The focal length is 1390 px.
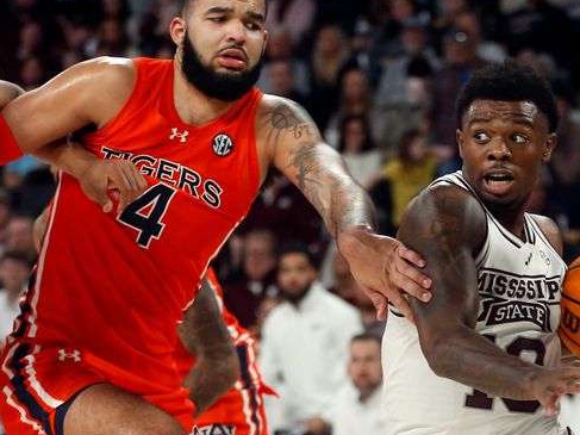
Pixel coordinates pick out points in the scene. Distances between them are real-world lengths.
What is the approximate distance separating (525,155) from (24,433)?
184cm

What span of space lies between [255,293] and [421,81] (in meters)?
2.78

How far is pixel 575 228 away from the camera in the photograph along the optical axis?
9800 mm

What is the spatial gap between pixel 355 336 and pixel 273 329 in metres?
1.08

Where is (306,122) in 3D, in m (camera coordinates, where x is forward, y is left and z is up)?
(4.60, -0.06, 0.31)

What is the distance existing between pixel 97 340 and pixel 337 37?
8128mm

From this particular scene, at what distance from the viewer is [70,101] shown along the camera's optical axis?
4541mm

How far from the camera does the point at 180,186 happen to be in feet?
14.8

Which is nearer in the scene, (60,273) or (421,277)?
(421,277)

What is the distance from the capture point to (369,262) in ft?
12.9

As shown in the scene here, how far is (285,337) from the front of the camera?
28.9 ft

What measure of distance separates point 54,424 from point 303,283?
4562mm

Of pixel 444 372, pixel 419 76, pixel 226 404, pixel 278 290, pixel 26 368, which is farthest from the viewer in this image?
pixel 419 76

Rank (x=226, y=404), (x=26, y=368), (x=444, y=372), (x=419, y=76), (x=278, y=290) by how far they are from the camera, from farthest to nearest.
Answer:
1. (x=419, y=76)
2. (x=278, y=290)
3. (x=226, y=404)
4. (x=26, y=368)
5. (x=444, y=372)

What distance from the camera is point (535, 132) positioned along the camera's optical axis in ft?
14.2

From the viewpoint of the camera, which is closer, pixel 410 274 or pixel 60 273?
pixel 410 274

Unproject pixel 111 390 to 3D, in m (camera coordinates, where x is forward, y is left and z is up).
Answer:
(4.36, 0.56, -0.54)

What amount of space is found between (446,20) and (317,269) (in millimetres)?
3828

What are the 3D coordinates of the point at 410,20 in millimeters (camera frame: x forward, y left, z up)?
(12561, -1086, 1774)

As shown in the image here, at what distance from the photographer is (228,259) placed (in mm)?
10603

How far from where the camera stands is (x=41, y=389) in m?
4.44

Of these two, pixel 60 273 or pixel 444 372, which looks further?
pixel 60 273

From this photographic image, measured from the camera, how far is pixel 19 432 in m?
4.51
